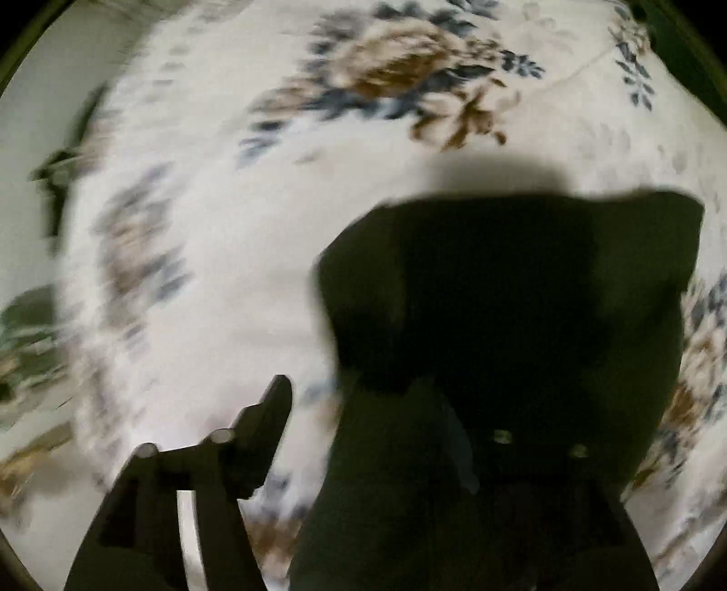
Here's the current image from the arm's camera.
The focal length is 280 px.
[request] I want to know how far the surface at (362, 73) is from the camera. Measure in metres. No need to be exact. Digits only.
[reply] 0.22
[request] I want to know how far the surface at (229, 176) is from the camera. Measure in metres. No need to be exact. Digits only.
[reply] 0.26
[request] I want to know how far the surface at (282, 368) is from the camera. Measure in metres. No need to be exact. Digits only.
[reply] 0.25
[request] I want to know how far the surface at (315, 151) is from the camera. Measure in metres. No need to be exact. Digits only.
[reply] 0.24
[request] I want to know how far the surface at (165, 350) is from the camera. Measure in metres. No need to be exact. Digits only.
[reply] 0.30
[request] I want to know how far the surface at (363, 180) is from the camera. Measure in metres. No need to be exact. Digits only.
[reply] 0.23
